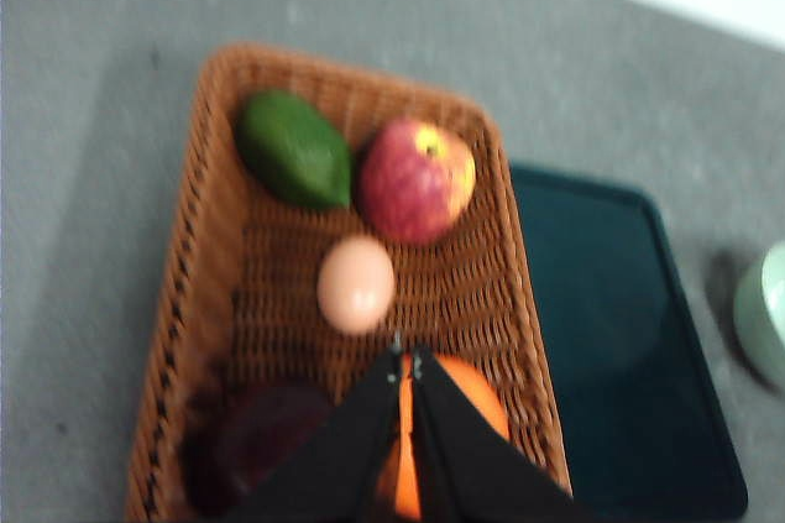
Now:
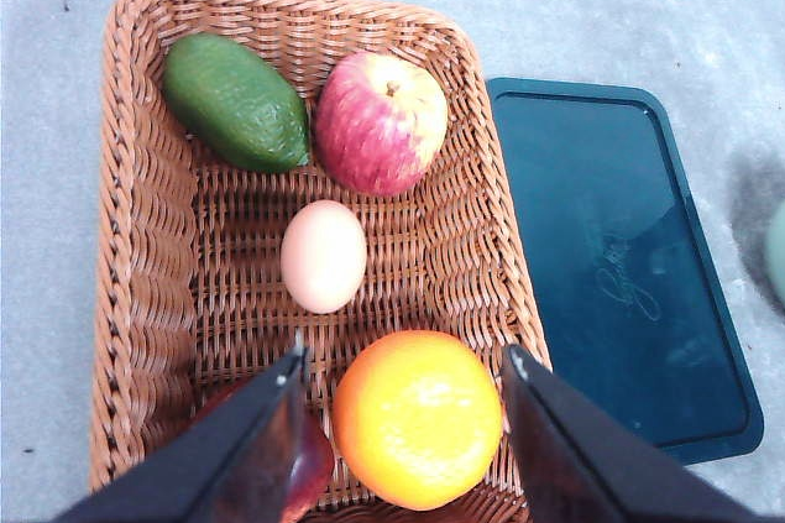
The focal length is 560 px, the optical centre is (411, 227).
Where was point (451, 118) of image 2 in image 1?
[476, 183]
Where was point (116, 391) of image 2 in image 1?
[171, 365]
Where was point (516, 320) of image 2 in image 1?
[525, 359]
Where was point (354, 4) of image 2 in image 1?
[402, 84]
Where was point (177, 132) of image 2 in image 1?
[240, 169]
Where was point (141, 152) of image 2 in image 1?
[215, 175]
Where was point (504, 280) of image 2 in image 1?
[516, 322]
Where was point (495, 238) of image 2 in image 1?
[509, 285]
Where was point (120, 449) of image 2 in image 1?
[169, 417]
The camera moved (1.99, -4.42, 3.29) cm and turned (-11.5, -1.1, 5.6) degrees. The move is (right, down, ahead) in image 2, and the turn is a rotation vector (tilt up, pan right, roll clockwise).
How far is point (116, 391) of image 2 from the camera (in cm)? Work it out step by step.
Same point in image 1: (171, 365)
Lens distortion: small
Without the rotation = (171, 365) rotated by (11.5, 1.1, -5.6) degrees = (200, 271)
Disparity in y = 271 - 391 = -120 px
Pixels from centre = 271 - 227 = 44 px
Depth = (focal length · move down - pixels from centre · move ahead) / disparity = (560 · (-4.42) - 44 · 3.29) / (-120) = (-2475.2 - 144.76) / (-120) = -2619.96 / (-120) = 21.8 cm
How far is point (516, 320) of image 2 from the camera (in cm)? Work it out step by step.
Same point in image 1: (525, 359)
Lens distortion: small
Without the rotation = (525, 359) rotated by (11.5, 1.1, -5.6) degrees = (540, 233)
Disparity in y = 233 - 320 = -87 px
Pixels from centre = 233 - 227 = 6 px
Depth = (focal length · move down - pixels from centre · move ahead) / disparity = (560 · (-4.42) - 6 · 3.29) / (-87) = (-2475.2 - 19.74) / (-87) = -2494.94 / (-87) = 28.7 cm
